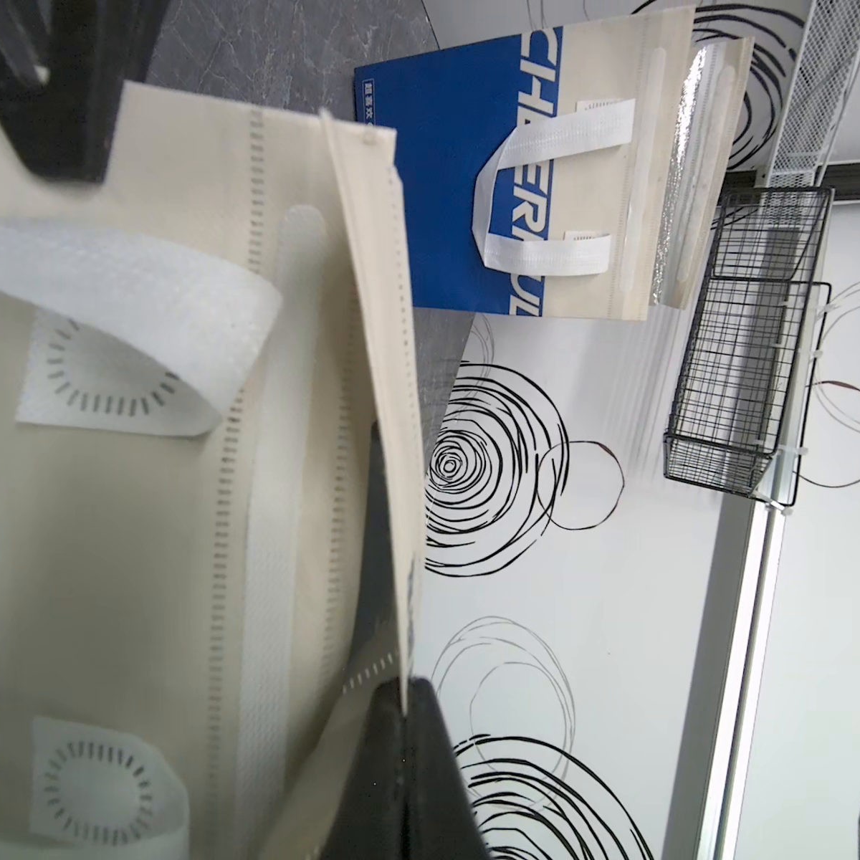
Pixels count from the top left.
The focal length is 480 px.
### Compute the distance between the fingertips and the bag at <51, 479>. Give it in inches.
3.3

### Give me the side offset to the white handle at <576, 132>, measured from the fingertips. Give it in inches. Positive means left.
-4.9

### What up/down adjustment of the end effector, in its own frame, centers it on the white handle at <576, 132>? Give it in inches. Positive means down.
-4.4

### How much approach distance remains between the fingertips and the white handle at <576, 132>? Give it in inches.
13.7

